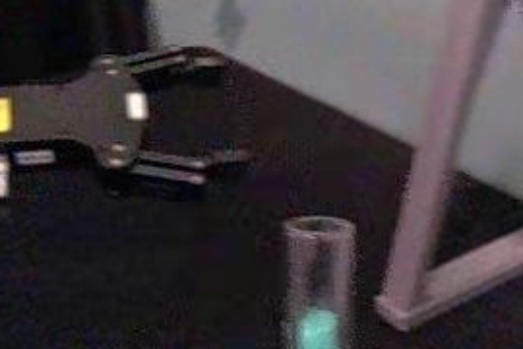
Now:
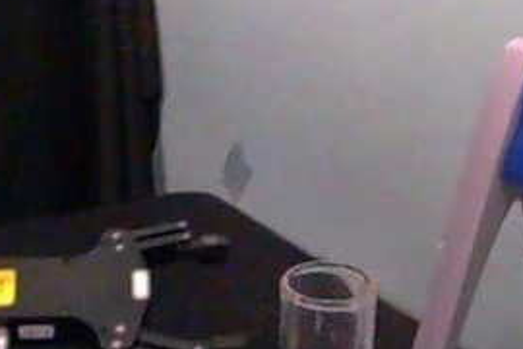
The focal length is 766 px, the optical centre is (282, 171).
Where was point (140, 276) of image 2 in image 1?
[135, 98]
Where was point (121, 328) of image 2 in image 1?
[119, 147]
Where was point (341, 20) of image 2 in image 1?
out of view
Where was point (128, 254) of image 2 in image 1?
[122, 79]
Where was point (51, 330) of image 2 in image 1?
[50, 155]
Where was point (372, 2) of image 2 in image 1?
out of view
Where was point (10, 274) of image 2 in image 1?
[4, 102]
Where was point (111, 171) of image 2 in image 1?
[102, 26]
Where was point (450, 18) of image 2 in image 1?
out of view
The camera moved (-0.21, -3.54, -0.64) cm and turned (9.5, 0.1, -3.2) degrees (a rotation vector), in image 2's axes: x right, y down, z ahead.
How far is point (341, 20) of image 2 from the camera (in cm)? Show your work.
Same point in image 1: out of view, so can't triangulate
Estimated depth ≈ 68.8 cm
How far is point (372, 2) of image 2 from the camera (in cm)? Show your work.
Same point in image 1: out of view, so can't triangulate
Estimated depth ≈ 64.9 cm
